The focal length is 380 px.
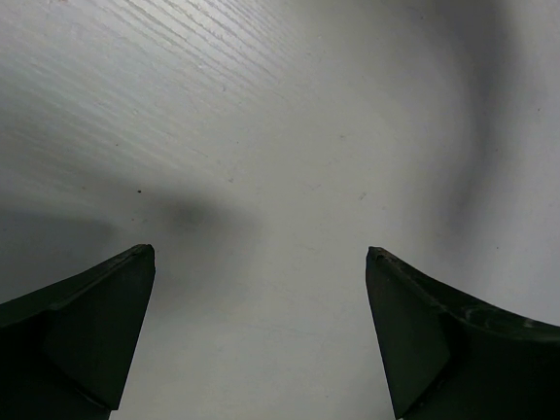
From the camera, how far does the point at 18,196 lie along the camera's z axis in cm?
16.3

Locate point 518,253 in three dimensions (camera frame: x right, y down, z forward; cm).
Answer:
(25.4, 4.6, 40.8)

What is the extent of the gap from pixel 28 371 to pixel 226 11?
162mm

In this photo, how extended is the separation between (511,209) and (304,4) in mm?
290

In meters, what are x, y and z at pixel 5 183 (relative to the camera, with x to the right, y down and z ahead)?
(-0.117, -0.011, 0.158)

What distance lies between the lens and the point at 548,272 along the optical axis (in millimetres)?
464

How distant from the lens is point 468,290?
0.385 meters

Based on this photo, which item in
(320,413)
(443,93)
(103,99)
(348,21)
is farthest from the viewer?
(320,413)

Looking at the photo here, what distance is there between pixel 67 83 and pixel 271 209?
124 mm

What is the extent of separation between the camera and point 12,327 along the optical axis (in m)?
0.070

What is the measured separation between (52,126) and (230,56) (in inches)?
3.41

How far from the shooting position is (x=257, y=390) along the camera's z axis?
0.289 meters

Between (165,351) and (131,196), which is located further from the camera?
(165,351)

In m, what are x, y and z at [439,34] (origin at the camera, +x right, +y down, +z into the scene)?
(0.101, -0.111, 0.241)

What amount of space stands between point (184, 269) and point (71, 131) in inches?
3.70

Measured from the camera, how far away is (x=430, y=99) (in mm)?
259

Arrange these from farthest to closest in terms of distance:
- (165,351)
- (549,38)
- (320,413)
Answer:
(320,413) > (549,38) > (165,351)

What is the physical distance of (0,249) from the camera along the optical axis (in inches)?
6.57

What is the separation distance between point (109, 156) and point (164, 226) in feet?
0.152

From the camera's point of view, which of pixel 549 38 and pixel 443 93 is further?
pixel 549 38

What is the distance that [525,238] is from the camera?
0.402m

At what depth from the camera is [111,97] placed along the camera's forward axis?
166mm
